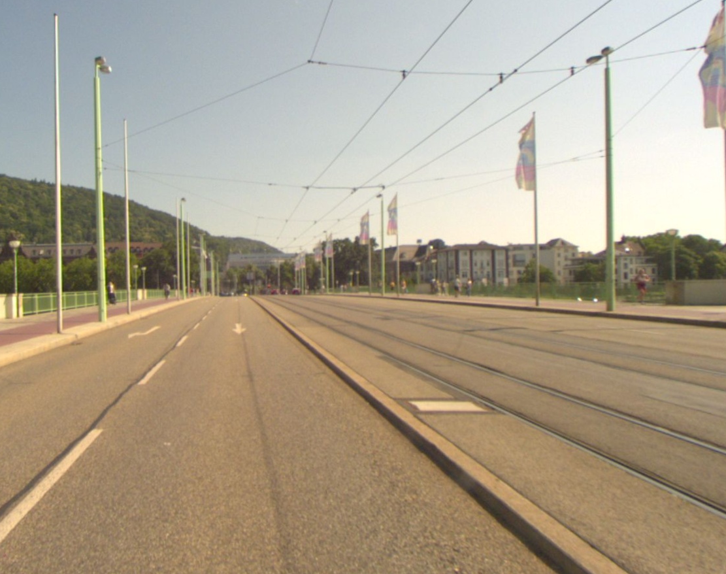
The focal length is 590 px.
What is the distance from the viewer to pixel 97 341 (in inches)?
677

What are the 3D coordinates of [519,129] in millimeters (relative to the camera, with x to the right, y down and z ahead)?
(7399, -7994, 32700)

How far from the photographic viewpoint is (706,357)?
1357cm

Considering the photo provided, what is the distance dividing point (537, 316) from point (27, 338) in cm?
2031

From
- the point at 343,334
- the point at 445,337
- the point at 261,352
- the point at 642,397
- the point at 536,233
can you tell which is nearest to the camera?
the point at 642,397

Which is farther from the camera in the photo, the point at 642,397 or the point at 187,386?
the point at 187,386

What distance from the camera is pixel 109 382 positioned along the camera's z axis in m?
9.78

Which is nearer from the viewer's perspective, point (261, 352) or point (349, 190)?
point (261, 352)

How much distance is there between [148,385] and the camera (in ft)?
31.2

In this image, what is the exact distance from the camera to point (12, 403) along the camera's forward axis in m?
7.92

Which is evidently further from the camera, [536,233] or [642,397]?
[536,233]

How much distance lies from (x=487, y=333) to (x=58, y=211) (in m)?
13.2

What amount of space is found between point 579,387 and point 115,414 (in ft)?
21.3

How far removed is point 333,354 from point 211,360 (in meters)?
2.69

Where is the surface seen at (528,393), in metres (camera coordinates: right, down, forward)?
(2.12, 1.47, 8.85)

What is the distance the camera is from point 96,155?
22427mm

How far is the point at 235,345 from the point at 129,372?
4.96m

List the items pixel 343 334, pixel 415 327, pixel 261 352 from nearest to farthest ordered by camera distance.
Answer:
pixel 261 352, pixel 343 334, pixel 415 327

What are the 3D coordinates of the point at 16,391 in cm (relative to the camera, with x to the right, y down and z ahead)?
(-582, 175, 895)

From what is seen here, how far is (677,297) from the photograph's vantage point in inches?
1205

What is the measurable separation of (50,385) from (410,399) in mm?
6196

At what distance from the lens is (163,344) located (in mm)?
15926

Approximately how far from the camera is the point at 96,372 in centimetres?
1098
